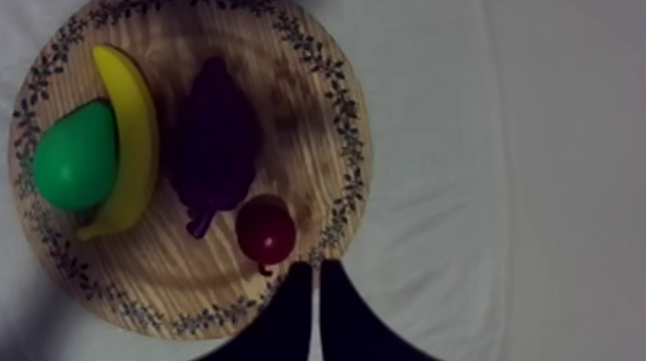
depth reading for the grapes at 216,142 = 282 mm
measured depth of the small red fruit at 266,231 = 311 mm
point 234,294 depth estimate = 333 mm
